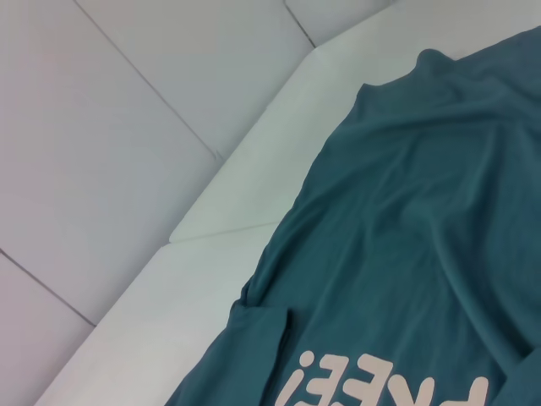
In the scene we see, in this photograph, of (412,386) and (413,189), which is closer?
(412,386)

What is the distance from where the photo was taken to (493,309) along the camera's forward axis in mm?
327

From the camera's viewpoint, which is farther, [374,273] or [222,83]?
[222,83]

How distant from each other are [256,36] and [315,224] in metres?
0.652

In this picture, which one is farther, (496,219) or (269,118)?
(269,118)

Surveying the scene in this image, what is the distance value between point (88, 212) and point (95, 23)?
316mm

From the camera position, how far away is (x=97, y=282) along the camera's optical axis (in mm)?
842

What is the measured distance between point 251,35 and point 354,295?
0.790 m

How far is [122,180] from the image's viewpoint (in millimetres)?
877

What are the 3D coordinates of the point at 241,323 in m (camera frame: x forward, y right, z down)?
(0.497, -0.033, 0.114)

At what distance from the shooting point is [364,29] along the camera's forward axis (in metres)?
1.029

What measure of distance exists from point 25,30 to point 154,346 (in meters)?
0.523

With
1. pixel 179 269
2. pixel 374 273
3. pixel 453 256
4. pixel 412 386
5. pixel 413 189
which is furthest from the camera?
pixel 179 269

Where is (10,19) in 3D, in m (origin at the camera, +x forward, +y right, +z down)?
(0.775, -0.397, -0.281)

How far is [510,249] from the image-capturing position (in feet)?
1.168

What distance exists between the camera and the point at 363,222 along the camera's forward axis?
0.504m

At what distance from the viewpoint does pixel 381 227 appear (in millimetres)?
478

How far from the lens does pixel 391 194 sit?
1.672 ft

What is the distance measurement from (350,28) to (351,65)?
0.228 metres

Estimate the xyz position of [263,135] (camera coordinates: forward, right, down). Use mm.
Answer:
(966, -23, -132)

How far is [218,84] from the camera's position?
1.020m

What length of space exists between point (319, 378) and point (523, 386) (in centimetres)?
15.9

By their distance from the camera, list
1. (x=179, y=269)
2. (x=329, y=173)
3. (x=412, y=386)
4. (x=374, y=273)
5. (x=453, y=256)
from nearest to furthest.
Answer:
(x=412, y=386) → (x=453, y=256) → (x=374, y=273) → (x=329, y=173) → (x=179, y=269)
